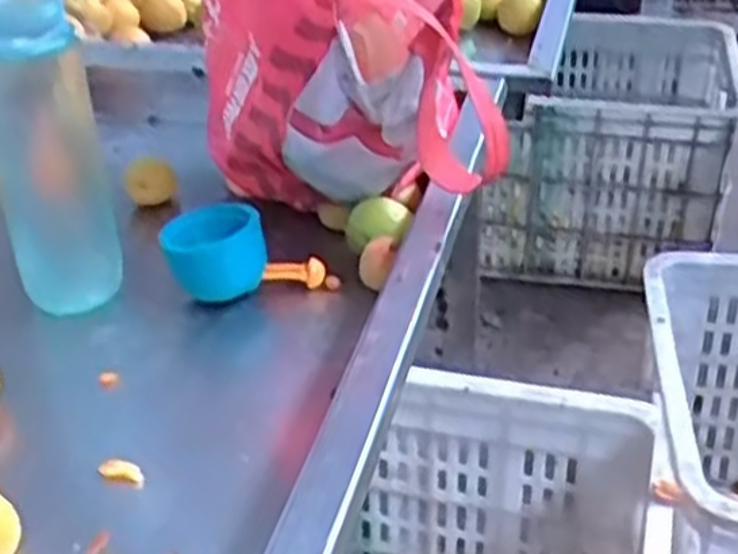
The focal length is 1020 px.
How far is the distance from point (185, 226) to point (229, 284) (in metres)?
0.046

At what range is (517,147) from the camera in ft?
3.990

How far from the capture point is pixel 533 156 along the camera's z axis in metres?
1.229

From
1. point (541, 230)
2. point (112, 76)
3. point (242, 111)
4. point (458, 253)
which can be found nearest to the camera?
point (242, 111)

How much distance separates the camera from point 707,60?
127.6 centimetres

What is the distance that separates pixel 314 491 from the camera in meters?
0.447

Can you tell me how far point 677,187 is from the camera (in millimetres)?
1196

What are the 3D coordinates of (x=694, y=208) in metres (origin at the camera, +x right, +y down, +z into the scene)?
(0.386, -0.081, 1.198)

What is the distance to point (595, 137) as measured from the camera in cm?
116.9

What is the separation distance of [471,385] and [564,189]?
54.9 centimetres

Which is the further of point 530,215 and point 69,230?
point 530,215

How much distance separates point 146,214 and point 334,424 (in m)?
0.343

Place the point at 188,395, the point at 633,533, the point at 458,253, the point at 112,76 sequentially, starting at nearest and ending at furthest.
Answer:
the point at 188,395 → the point at 633,533 → the point at 112,76 → the point at 458,253

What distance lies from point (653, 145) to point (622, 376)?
0.872 feet

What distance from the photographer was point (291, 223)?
0.762 meters

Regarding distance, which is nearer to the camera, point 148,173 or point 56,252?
point 56,252

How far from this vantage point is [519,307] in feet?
4.223

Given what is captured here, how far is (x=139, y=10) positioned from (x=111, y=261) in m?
0.540

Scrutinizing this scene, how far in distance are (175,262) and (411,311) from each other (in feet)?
0.559

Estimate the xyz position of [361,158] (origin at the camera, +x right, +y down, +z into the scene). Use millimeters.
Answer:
(-5, -76, 652)

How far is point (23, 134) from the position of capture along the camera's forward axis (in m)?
0.578

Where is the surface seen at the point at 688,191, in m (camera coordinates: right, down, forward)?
(0.375, -0.101, 1.184)

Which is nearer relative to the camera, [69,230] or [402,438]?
[69,230]
